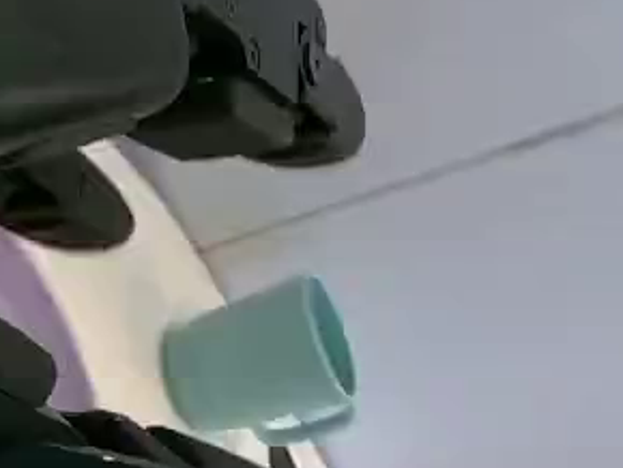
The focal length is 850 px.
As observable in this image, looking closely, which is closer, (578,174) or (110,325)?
(110,325)

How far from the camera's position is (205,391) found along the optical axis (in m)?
0.46

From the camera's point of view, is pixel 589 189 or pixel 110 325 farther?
pixel 589 189

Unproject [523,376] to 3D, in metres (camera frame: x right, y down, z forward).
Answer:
(0.147, 0.102, 0.612)

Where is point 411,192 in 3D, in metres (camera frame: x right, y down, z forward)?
(0.060, -0.025, 0.540)

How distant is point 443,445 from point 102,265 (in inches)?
12.99

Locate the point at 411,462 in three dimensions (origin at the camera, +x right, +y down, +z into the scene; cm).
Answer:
(7.7, 17.9, 66.1)

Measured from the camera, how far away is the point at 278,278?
57.9 centimetres

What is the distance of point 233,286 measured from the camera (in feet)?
1.92

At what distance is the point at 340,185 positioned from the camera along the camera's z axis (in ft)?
1.77

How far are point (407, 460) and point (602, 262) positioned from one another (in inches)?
8.48

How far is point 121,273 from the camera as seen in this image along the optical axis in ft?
1.50

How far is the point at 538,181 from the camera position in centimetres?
53.3

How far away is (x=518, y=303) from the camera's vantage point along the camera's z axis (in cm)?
57.9

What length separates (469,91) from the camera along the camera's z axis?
504 millimetres

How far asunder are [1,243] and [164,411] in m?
0.17

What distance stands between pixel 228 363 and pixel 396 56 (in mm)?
196

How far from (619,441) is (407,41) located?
0.35m

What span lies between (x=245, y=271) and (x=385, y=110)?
145 millimetres

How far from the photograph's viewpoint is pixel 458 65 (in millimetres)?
496

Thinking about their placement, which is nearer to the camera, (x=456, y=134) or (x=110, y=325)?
(x=110, y=325)
